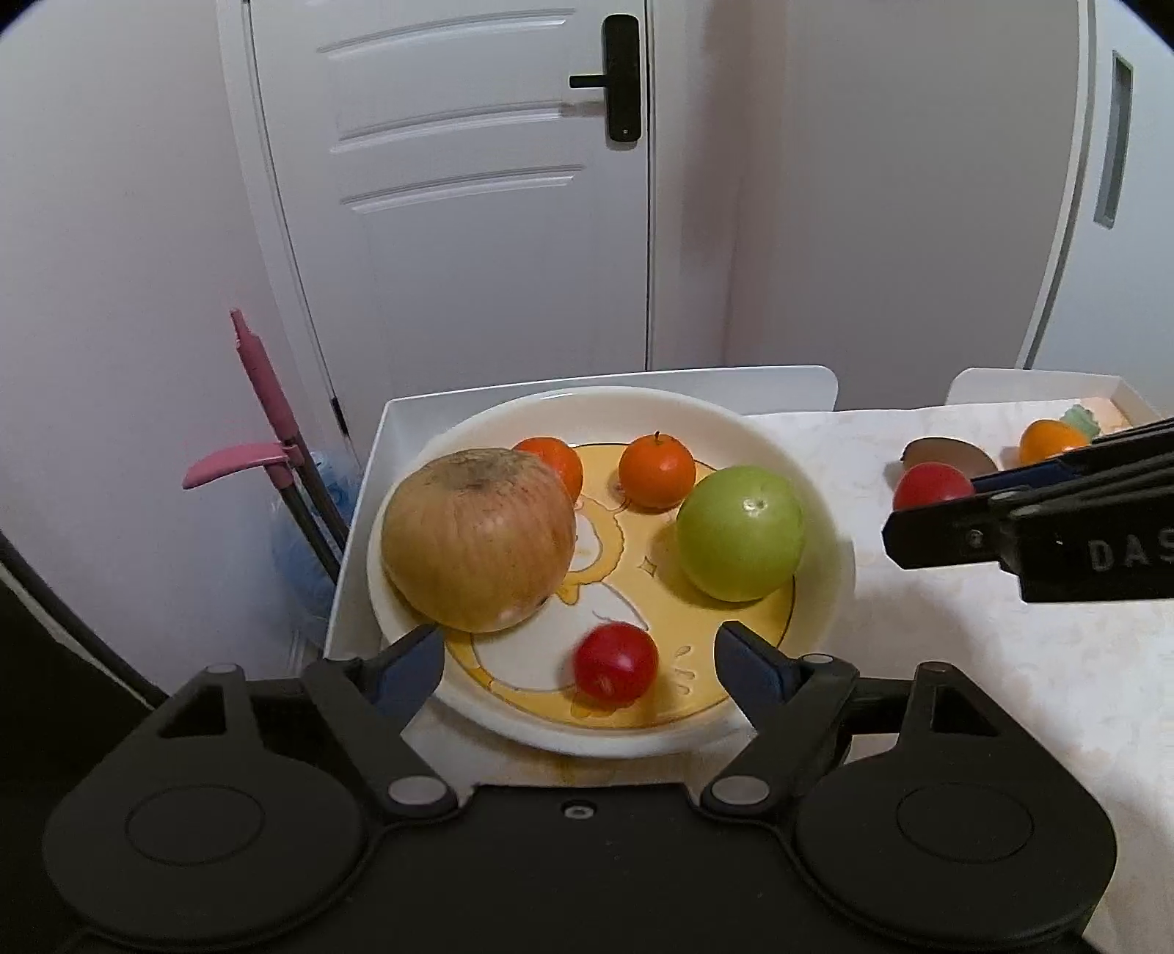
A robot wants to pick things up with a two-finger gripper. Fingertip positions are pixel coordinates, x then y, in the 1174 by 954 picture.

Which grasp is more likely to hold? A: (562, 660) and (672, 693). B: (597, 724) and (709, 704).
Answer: A

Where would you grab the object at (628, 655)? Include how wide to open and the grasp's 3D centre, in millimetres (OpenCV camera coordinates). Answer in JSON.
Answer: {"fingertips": [[547, 674], [684, 687]], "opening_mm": 50, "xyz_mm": [13, 64, 194]}

